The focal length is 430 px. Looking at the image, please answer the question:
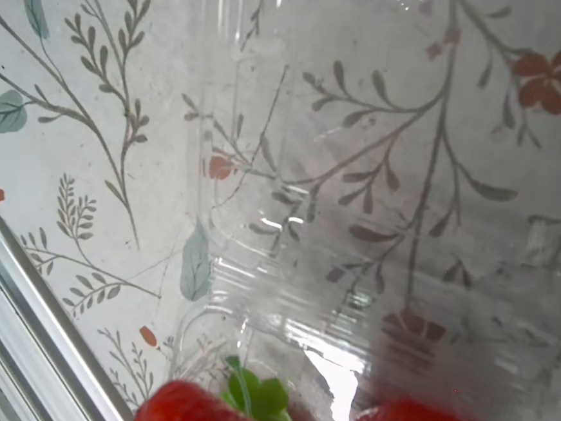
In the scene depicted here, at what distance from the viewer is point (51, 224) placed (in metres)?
0.168

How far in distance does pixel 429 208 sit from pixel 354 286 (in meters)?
0.031

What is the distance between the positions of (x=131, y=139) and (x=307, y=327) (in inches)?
3.39

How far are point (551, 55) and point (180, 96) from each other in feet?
0.334

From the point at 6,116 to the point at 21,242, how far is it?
0.049 m

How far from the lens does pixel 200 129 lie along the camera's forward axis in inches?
5.60

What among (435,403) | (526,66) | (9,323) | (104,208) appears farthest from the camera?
(9,323)

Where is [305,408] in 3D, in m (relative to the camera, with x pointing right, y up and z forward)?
(0.008, -0.064, 0.152)

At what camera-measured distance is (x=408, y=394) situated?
14.1 cm

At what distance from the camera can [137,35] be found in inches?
5.58

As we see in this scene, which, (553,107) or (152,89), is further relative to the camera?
(152,89)

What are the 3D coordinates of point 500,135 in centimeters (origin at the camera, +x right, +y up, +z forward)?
(5.6, 1.8, 12.0)

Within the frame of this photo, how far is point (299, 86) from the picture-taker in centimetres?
13.1

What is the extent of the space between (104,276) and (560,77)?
0.512 ft

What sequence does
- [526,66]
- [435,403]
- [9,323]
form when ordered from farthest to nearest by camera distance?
[9,323], [435,403], [526,66]

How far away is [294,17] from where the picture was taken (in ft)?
0.419

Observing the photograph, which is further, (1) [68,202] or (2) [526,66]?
(1) [68,202]

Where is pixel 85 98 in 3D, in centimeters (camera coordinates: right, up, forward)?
(-7.2, 3.8, 15.2)

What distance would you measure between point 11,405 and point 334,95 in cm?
20.4

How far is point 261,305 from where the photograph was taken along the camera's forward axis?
0.148 m

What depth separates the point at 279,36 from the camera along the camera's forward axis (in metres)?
0.130

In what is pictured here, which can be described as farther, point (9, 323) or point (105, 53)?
point (9, 323)

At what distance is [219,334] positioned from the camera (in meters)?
0.155
